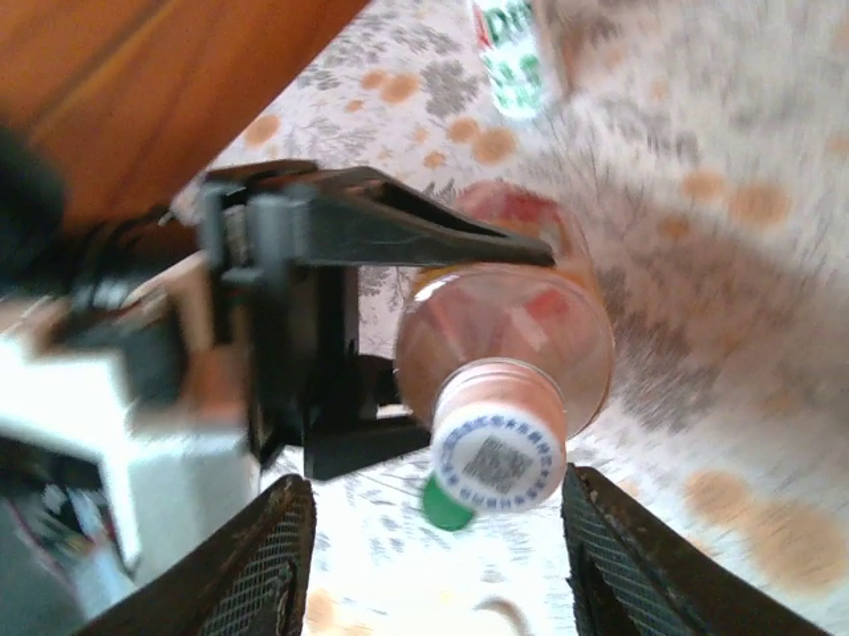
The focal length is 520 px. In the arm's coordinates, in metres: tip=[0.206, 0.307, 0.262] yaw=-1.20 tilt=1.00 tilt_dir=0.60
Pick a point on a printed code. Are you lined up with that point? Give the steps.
Printed code: pixel (499, 464)
Spot straight below the gripper: (482, 517)
Gap right in the image ≈ 0.006 m
Gap up in the image ≈ 0.010 m
Image right, in the arm's axes = (cos(yaw), sin(yaw)) = (cos(-1.20), sin(-1.20)) = (0.362, -0.932)
Image up, in the arm's axes = (-sin(yaw), cos(yaw)) = (0.932, 0.362)
Move = gap right × image right + gap up × image up = 0.006 × (0.362, -0.932) + 0.010 × (0.932, 0.362) = (0.011, -0.002) m
Target = tip + move = (0.206, 0.307) + (0.011, -0.002) = (0.217, 0.305) m
Distance to move = √(0.011² + (-0.002)²) = 0.011 m
Lined up (within 0.02 m)? 0.011 < 0.02, so yes
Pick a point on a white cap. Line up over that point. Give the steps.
White cap: pixel (499, 414)
Spot straight below the gripper: (482, 517)
Gap right in the image ≈ 0.009 m
Gap up in the image ≈ 0.020 m
Image right, in the arm's axes = (cos(yaw), sin(yaw)) = (cos(-1.20), sin(-1.20)) = (0.362, -0.932)
Image up, in the arm's axes = (-sin(yaw), cos(yaw)) = (0.932, 0.362)
Move = gap right × image right + gap up × image up = 0.009 × (0.362, -0.932) + 0.020 × (0.932, 0.362) = (0.022, -0.001) m
Target = tip + move = (0.206, 0.307) + (0.022, -0.001) = (0.228, 0.306) m
Distance to move = √(0.022² + (-0.001)²) = 0.022 m
Lined up to begin with (within 0.02 m)? 0.022 ≥ 0.02, so no
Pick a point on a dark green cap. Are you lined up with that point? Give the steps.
Dark green cap: pixel (441, 509)
Spot straight below the gripper: (482, 517)
Gap right in the image ≈ -0.085 m
Gap up in the image ≈ 0.035 m
Image right, in the arm's axes = (cos(yaw), sin(yaw)) = (cos(-1.20), sin(-1.20)) = (0.362, -0.932)
Image up, in the arm's axes = (-sin(yaw), cos(yaw)) = (0.932, 0.362)
Move = gap right × image right + gap up × image up = -0.085 × (0.362, -0.932) + 0.035 × (0.932, 0.362) = (0.002, 0.092) m
Target = tip + move = (0.206, 0.307) + (0.002, 0.092) = (0.208, 0.399) m
Distance to move = √(0.002² + 0.092²) = 0.092 m
Lined up (within 0.02 m)? 0.092 ≥ 0.02, so no
